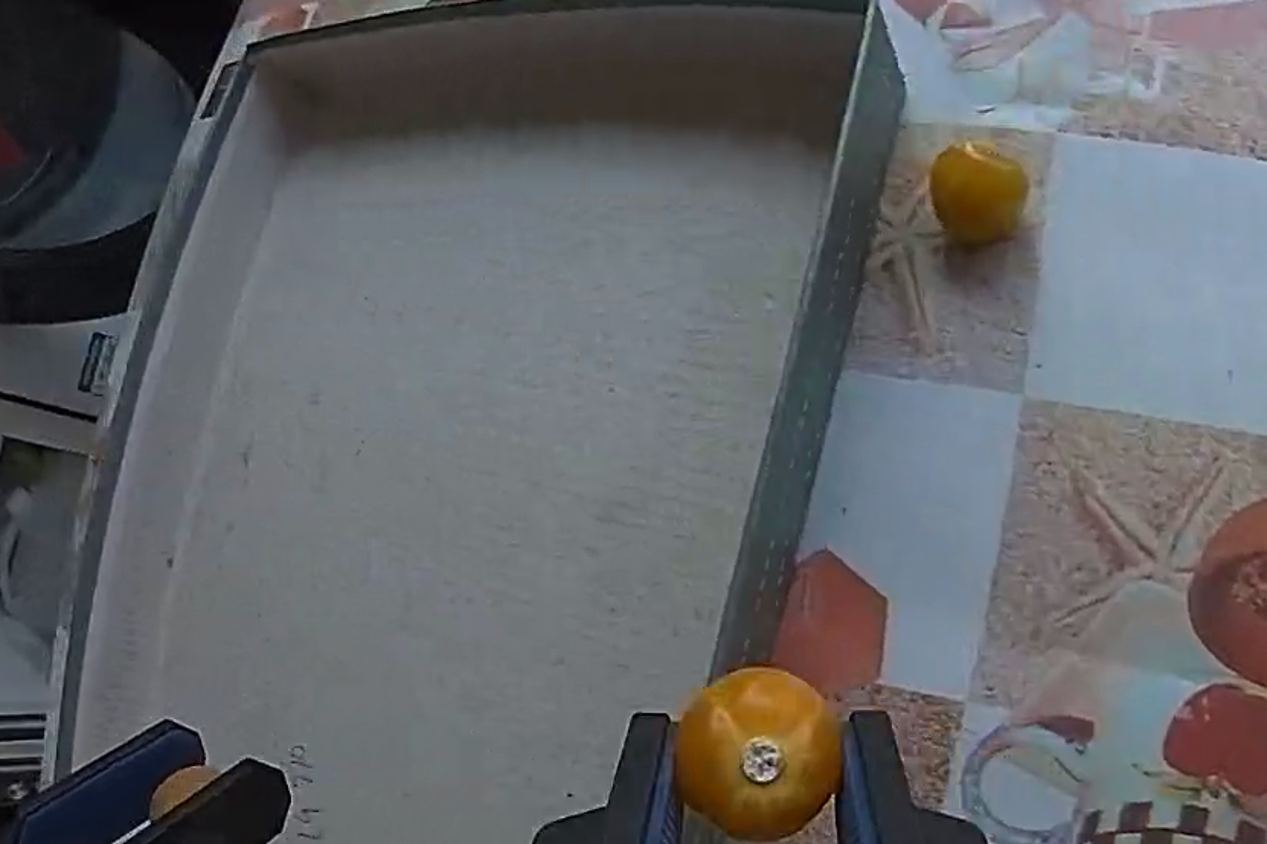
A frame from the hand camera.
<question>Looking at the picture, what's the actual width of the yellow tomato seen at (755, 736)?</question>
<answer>Approximately 1.9 cm.</answer>
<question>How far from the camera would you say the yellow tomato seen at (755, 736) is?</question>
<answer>Approximately 10.5 cm.</answer>
